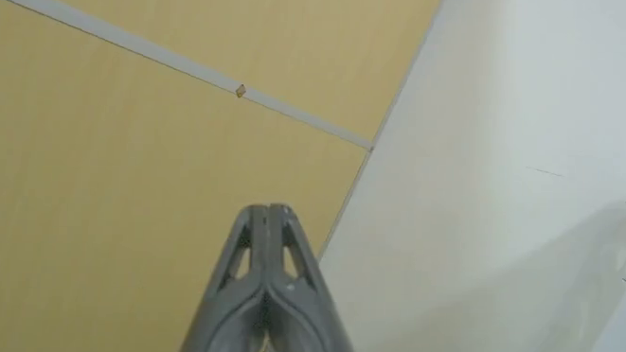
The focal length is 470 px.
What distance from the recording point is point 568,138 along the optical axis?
91.9cm

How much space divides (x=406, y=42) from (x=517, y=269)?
20.42 inches

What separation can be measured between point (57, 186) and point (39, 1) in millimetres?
201

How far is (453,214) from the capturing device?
1.009 metres

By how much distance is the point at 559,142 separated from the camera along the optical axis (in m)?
0.926

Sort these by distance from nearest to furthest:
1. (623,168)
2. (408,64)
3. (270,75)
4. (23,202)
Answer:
1. (23,202)
2. (270,75)
3. (623,168)
4. (408,64)

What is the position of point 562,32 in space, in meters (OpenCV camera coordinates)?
(0.485, -0.280, 0.939)

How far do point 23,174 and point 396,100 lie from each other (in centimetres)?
81.9

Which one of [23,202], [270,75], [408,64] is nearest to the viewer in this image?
[23,202]

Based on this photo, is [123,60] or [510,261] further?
[510,261]

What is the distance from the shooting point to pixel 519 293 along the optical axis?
36.47 inches

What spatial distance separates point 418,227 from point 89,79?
76.8 cm

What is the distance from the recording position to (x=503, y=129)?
977mm

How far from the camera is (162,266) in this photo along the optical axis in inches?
27.72

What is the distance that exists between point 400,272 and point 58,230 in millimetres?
739

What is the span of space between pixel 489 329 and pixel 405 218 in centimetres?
28.4

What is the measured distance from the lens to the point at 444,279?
39.39 inches

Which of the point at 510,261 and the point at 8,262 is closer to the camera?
the point at 8,262

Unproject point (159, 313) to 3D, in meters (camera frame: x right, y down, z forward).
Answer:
(-0.259, 0.233, 0.750)

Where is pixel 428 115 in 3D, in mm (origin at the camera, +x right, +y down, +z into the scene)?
(254, -132, 1055)

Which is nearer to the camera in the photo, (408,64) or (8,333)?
(8,333)

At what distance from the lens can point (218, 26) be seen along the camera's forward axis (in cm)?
58.2

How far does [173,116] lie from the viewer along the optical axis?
58.9 cm
